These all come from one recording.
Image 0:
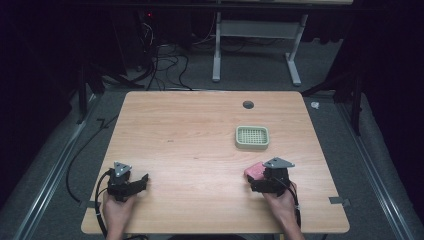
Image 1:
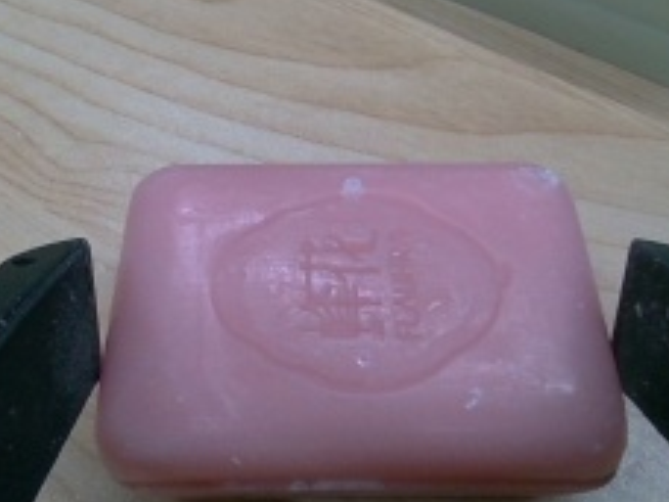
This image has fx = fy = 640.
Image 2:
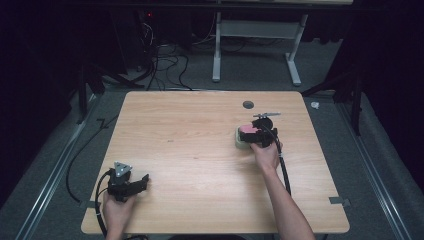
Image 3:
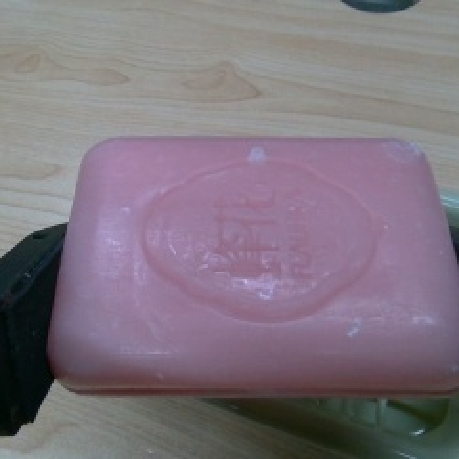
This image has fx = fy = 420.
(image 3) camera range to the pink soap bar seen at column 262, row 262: 7.3 cm
